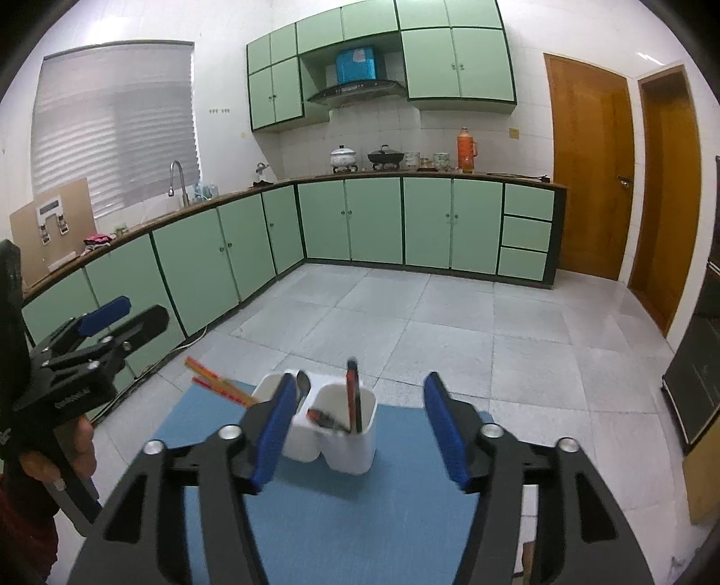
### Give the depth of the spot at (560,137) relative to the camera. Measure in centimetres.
About 154 centimetres.

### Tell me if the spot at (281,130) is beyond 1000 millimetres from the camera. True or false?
True.

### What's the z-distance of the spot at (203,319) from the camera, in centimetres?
About 157 centimetres.

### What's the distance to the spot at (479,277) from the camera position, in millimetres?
About 1985 millimetres.

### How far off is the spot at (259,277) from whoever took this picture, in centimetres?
About 201 centimetres.

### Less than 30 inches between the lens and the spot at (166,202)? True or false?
False.

